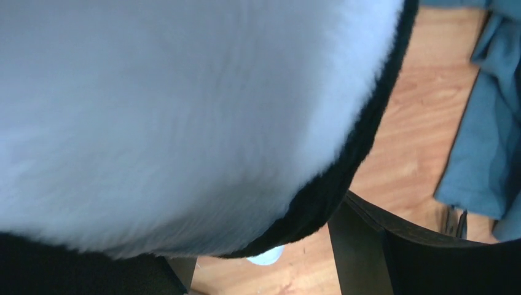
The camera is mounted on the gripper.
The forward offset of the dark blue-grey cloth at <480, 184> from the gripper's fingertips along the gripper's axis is 0.083 meters.
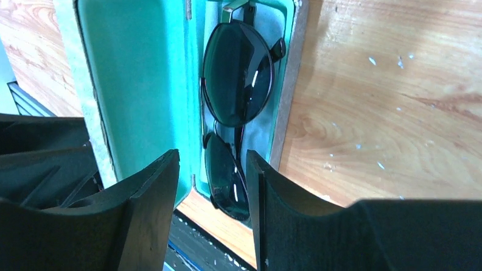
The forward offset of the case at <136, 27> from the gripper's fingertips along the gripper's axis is 0.047 meters.
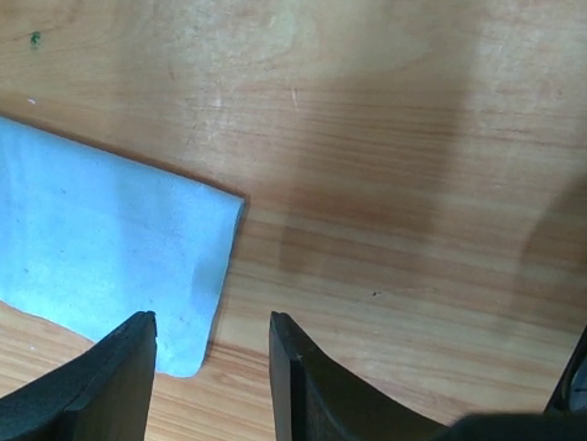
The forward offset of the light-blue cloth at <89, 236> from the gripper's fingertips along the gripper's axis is 0.035 meters.
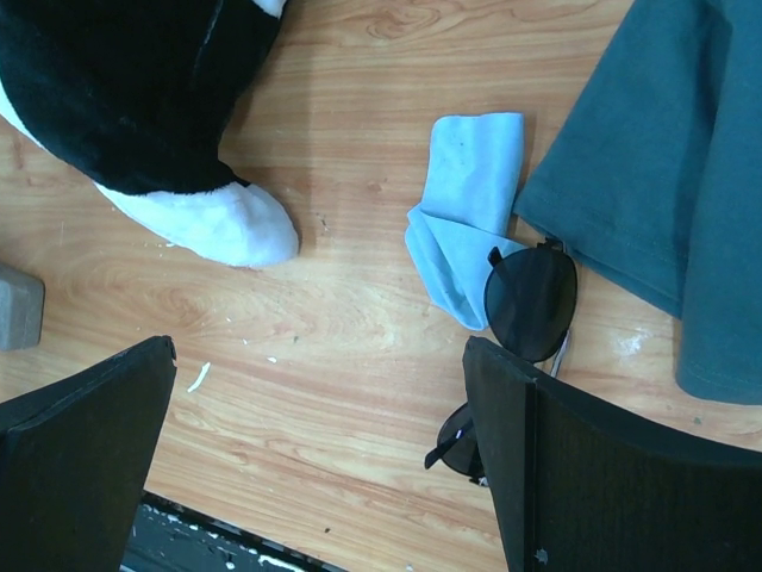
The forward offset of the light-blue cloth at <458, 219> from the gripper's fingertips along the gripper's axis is 0.134 meters.
